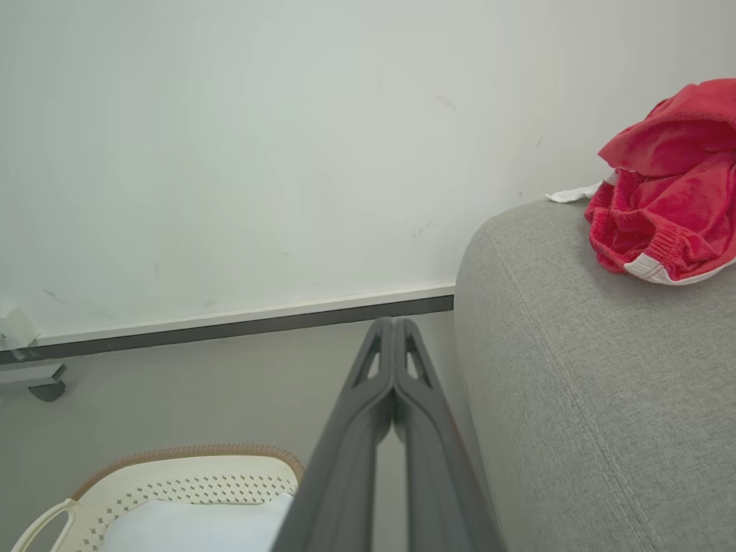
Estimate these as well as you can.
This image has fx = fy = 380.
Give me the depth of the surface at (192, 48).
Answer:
approximately 622 millimetres
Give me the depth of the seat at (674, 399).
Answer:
approximately 200 millimetres
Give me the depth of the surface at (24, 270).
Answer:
approximately 844 millimetres
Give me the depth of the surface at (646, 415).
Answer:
approximately 203 millimetres
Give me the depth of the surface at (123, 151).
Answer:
approximately 707 millimetres
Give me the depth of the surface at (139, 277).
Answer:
approximately 843 millimetres
